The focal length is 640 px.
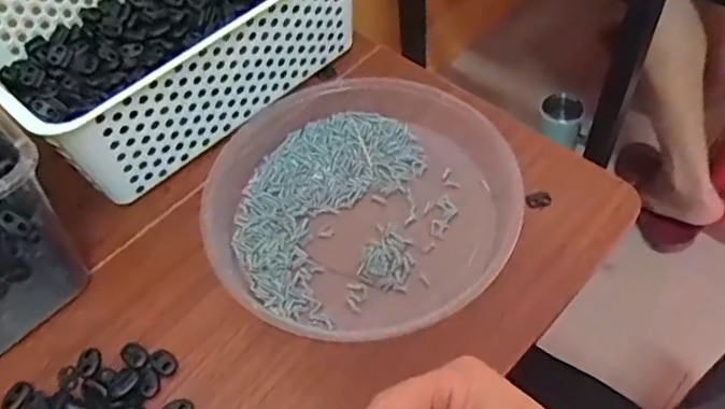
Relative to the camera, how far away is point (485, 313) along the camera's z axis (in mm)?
442

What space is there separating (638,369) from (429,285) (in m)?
0.726

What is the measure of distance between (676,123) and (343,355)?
729mm

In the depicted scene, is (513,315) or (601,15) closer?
(513,315)

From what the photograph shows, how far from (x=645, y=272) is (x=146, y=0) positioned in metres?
0.876

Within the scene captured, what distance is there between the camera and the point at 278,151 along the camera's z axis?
55.1cm

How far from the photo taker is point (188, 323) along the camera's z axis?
469 mm

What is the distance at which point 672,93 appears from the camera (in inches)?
36.94

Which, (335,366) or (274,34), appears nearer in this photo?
(335,366)

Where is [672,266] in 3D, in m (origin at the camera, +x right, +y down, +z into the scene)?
(0.515, 0.103, 1.067)

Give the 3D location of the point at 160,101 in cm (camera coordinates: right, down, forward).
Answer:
(-15.3, -7.8, 48.7)

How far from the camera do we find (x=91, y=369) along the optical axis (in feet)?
1.465

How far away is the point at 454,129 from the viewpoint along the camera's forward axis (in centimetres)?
53.9

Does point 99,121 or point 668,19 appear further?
point 668,19

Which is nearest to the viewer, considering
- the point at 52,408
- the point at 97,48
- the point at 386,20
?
the point at 52,408

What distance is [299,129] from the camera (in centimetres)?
55.8

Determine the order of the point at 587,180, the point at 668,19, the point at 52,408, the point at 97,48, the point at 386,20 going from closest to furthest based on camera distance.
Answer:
the point at 52,408, the point at 587,180, the point at 97,48, the point at 668,19, the point at 386,20

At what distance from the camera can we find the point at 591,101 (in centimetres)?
139.9

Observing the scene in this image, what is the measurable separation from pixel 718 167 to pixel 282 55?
0.729 meters

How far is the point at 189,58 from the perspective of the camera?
483mm

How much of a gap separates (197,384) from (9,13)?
14.59 inches

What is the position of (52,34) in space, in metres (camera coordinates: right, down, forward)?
(-0.286, -0.156, 0.593)

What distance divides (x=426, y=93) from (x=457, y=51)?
0.894 m
